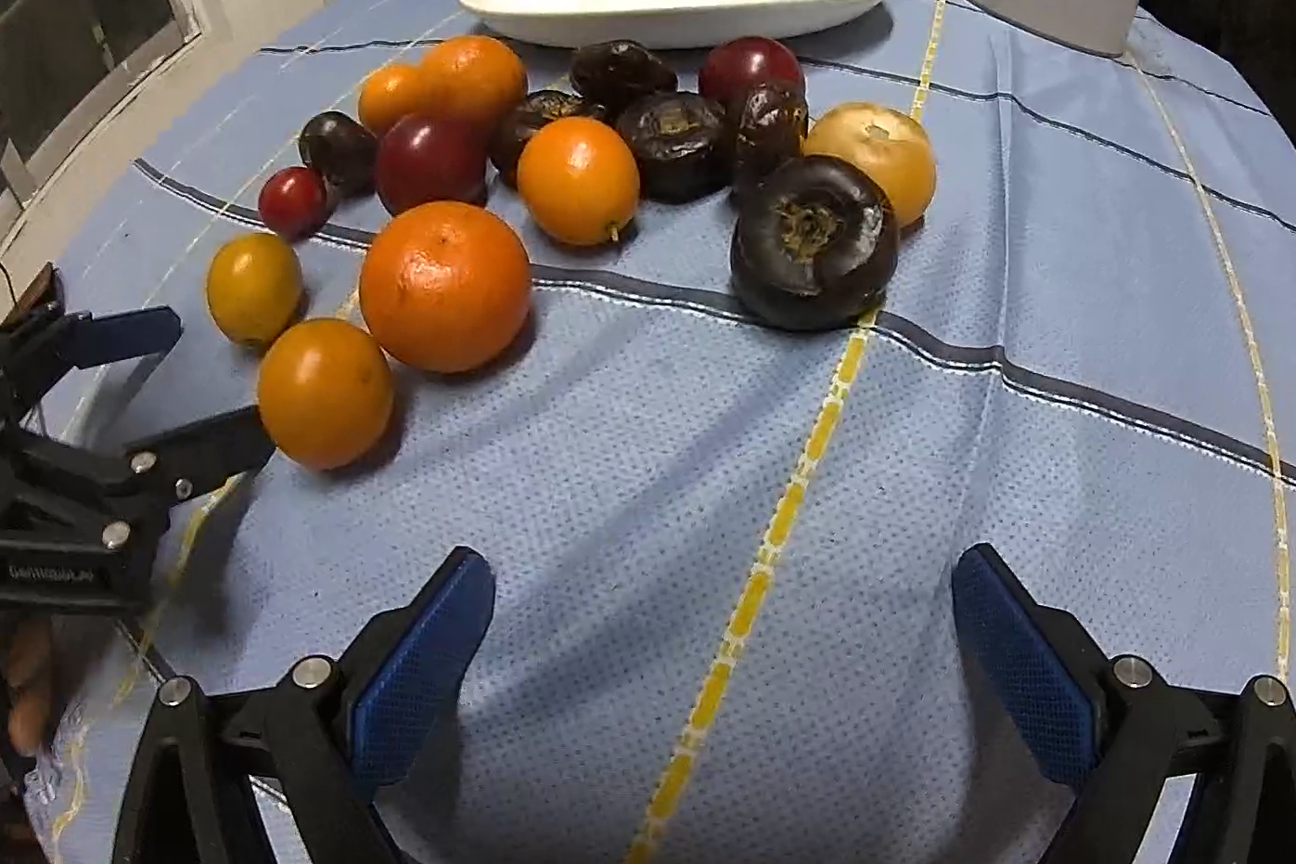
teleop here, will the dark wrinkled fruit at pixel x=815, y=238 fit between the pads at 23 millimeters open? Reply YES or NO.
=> NO.
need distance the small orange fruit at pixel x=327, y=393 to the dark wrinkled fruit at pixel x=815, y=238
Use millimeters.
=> 122 millimeters.
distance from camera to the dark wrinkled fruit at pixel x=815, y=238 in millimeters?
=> 137 millimeters.
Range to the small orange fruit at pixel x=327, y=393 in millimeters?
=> 106 millimeters.
